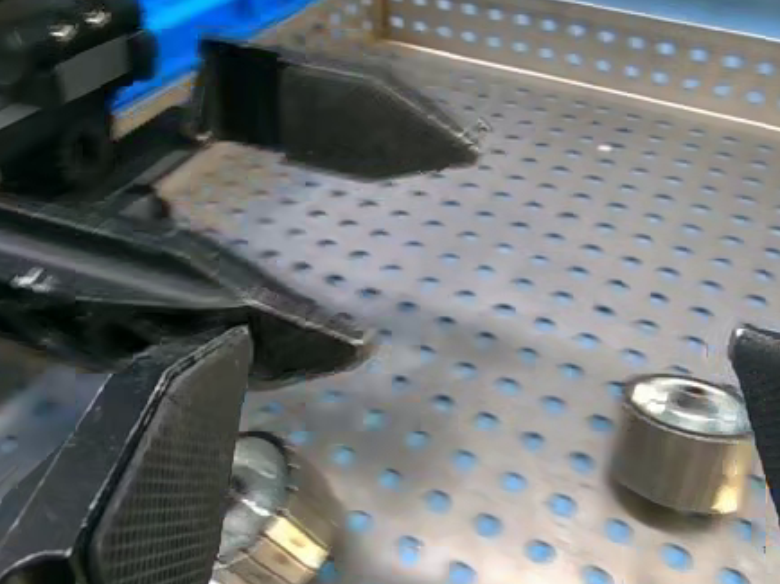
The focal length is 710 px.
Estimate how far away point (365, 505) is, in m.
0.18
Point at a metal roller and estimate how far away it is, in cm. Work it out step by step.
Location: (682, 453)
Edge pixels: (672, 510), (697, 379)
Span in pixels = √((697 − 672)² + (510 − 379)²) = 133 px
True span ≈ 3.3 cm
Depth = focal length × true span / span in pixels = 710 × 3.3 / 133 = 17.6 cm
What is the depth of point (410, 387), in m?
0.21
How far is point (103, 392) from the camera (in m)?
0.08
